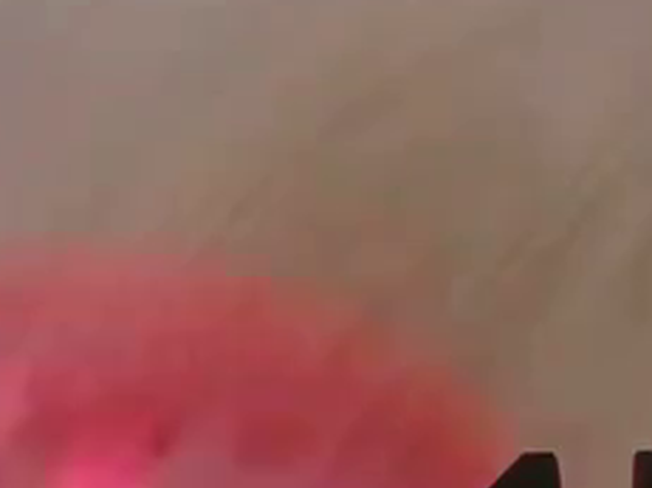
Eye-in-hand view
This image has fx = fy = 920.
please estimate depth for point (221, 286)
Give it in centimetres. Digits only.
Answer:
13.1
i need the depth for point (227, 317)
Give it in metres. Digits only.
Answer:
0.131
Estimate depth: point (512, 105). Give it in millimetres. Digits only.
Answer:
130
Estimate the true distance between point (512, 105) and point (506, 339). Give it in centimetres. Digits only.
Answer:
3.4
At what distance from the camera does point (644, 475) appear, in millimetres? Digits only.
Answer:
90
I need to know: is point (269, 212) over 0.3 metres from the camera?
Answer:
No
